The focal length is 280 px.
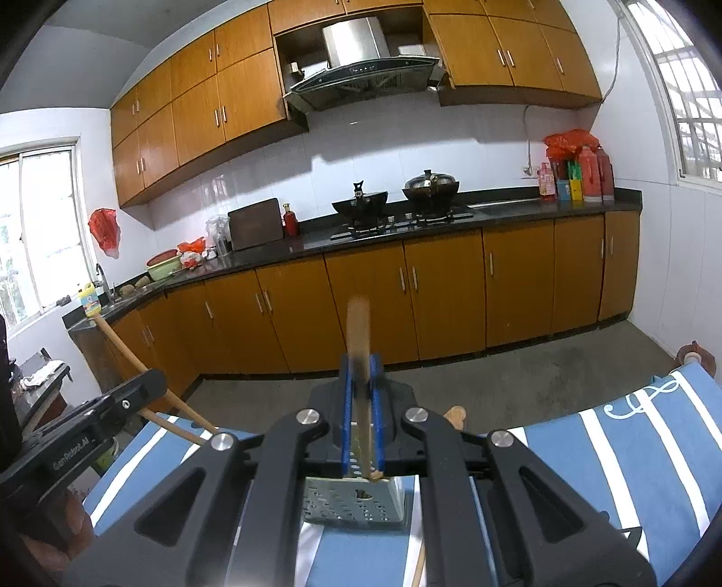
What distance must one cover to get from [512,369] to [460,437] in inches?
58.20

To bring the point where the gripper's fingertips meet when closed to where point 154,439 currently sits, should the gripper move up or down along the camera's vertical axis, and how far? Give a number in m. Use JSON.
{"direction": "down", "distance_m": 0.270}

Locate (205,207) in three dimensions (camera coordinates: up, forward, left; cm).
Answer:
(68.7, 187.1, 121.9)

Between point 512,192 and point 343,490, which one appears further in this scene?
point 512,192

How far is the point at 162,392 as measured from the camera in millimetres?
140

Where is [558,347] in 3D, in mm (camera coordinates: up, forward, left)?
(-309, 1294, -1162)

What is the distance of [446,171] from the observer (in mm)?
1608

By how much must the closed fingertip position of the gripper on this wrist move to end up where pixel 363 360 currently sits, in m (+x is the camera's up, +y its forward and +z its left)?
(0.012, -0.028, 0.000)

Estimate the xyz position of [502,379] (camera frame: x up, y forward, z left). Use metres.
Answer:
(-0.432, 1.238, -0.729)

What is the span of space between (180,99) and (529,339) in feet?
8.98

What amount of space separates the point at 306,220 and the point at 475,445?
188.7cm

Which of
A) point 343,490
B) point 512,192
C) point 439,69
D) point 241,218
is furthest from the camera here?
point 241,218

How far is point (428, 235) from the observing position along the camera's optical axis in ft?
4.04

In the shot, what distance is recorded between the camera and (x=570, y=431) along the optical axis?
0.28m

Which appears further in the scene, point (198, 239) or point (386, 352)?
point (198, 239)

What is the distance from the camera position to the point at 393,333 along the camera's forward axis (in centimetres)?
143.3

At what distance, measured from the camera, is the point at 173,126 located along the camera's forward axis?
130.2 centimetres

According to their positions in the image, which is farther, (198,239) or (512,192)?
(198,239)

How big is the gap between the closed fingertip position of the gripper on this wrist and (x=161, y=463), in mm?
512

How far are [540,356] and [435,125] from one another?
1548 millimetres

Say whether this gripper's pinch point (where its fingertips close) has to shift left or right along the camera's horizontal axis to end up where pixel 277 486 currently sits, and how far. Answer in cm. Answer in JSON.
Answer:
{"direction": "left", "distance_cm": 2.0}

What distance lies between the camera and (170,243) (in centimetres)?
201.5

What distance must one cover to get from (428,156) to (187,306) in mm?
1818

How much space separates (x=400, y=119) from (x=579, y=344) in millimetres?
1784

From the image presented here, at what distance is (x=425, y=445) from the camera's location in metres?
0.07

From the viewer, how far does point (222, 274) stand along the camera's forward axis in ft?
4.64

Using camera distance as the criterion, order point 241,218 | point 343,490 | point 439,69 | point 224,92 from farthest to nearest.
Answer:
point 241,218, point 224,92, point 439,69, point 343,490
